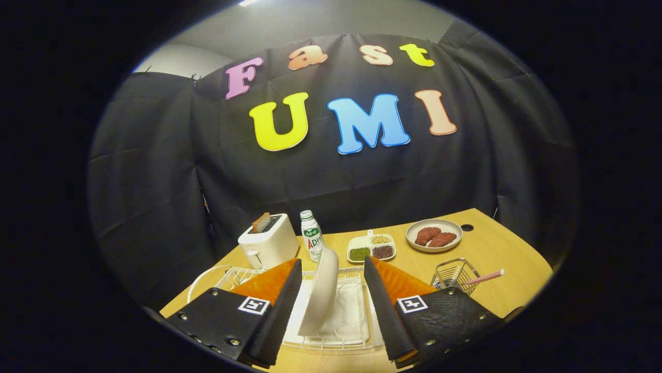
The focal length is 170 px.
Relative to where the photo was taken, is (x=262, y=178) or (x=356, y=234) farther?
(x=262, y=178)

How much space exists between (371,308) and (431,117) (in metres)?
0.902

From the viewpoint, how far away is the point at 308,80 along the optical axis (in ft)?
2.204

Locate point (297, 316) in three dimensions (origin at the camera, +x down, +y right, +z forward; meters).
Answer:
(0.292, -0.079, 0.252)

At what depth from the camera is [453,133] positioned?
2.174ft

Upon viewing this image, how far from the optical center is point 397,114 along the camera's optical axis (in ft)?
2.232

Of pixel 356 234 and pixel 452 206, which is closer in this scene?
pixel 356 234

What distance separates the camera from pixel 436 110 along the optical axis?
657 mm

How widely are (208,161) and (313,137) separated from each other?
2.037 feet

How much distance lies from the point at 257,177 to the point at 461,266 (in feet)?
2.848

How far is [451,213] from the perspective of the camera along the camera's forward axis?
0.723 metres

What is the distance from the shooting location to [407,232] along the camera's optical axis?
0.493 meters

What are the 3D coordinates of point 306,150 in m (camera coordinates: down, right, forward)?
(-0.217, -0.126, 0.724)

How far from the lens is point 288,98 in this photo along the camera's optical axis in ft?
2.267

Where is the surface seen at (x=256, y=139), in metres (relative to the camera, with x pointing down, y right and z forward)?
(-0.301, -0.384, 0.722)

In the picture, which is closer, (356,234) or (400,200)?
(356,234)

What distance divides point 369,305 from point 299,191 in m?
0.605

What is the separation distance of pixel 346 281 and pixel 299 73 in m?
1.037

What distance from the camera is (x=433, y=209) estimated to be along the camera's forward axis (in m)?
0.730

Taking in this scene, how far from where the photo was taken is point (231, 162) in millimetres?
740

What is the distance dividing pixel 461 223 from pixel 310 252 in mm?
533
